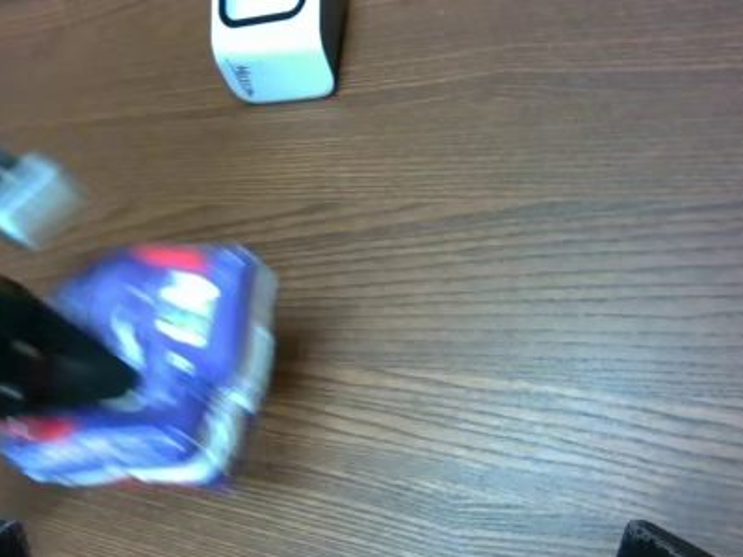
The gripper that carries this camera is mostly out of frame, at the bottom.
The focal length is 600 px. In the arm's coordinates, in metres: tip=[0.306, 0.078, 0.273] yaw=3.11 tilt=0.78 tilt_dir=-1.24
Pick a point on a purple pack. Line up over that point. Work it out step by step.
Purple pack: pixel (173, 303)
Spot straight below the gripper: (482, 524)
Error right in the picture ≈ -0.139 m
Error up in the picture ≈ 0.110 m
Picture right, in the arm's axes = (cos(yaw), sin(yaw)) = (cos(3.11), sin(3.11)) = (-1.000, 0.032)
Picture up, in the arm's axes = (-sin(yaw), cos(yaw)) = (-0.032, -1.000)
Move = error right * picture right + error up * picture up = -0.139 * (-1.000, 0.032) + 0.110 * (-0.032, -1.000) = (0.135, -0.114) m
Goal = tip + move = (0.306, 0.078) + (0.135, -0.114) = (0.441, -0.036) m
Length of the move = sqrt(0.135^2 + (-0.114)^2) = 0.177 m
Already lined up (within 0.02 m)? 0.177 >= 0.02, so no
